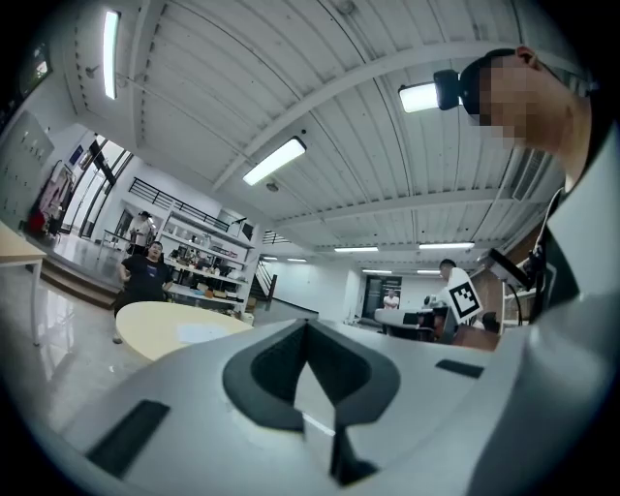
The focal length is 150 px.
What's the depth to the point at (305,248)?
Somewhere near 5.079 meters.

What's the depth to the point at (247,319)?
Somewhere near 2.519 meters.

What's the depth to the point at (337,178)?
Somewhere near 2.115 meters.

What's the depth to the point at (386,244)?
Somewhere near 3.961 meters.

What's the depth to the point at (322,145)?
Somewhere near 1.610 meters.

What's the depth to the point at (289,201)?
Somewhere near 3.053 meters.

